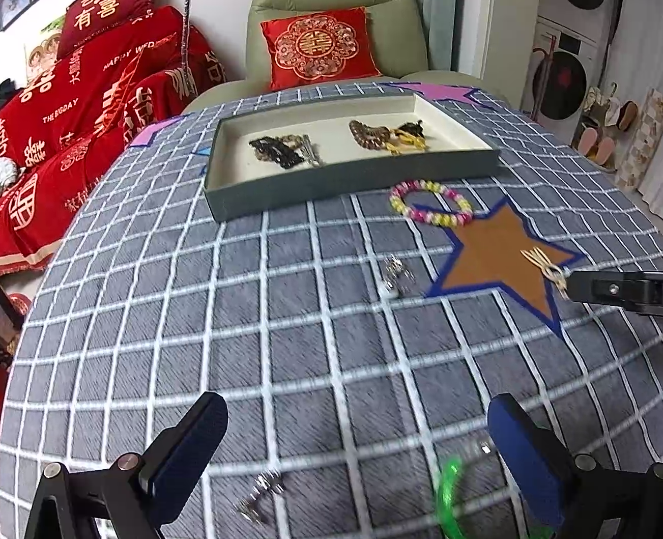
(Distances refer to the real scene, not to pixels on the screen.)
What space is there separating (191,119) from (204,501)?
0.628m

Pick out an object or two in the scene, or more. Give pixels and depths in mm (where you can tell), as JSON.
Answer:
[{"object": "green armchair", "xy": [333, 2]}, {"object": "red embroidered cushion", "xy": [320, 45], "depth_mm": 966}, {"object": "blurred green ring", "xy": [476, 516]}]

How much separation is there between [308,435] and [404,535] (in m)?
0.072

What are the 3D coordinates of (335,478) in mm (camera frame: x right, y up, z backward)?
(0, -101, -129)

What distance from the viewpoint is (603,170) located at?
1.512m

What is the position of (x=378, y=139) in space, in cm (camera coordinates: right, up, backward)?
(5.0, 14.8, -33.0)

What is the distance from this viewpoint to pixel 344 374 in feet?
0.549

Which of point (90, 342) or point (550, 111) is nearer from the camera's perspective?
point (90, 342)

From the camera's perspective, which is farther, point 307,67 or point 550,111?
point 550,111

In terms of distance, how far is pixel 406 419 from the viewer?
0.146m

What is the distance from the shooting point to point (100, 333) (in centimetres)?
19.9

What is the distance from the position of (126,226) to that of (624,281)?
1.384 feet

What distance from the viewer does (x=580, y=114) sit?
146.6cm

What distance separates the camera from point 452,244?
0.233 meters

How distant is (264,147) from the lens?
0.335 meters

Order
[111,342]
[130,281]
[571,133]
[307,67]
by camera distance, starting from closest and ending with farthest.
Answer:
[111,342]
[130,281]
[307,67]
[571,133]

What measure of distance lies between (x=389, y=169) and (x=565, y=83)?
202.8 centimetres

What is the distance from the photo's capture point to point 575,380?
14.5 centimetres
